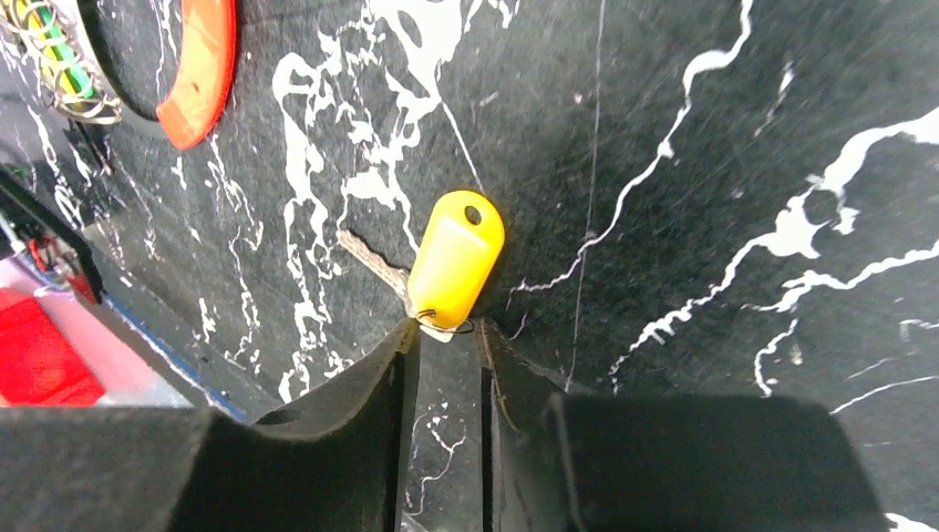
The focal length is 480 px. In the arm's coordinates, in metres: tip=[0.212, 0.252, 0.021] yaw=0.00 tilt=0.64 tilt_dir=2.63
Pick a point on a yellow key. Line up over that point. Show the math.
Yellow key: at (464, 237)
Where the gripper would land: (445, 327)
Gap right in the image: about 0.007 m
Gap up in the image: about 0.034 m
Image right, in the arm's axes = (cos(yaw), sin(yaw)) = (cos(0.00), sin(0.00)) = (1.000, 0.000)
Image up, in the arm's axes = (-sin(yaw), cos(yaw)) = (0.000, 1.000)
Move = gap right * image right + gap up * image up = 0.007 * (1.000, 0.000) + 0.034 * (0.000, 1.000) = (0.007, 0.034) m
Target = tip + move = (0.212, 0.252) + (0.007, 0.034) = (0.219, 0.286) m
Distance to move = sqrt(0.007^2 + 0.034^2) = 0.035 m
Already lined up (within 0.02 m)? 0.035 >= 0.02, so no
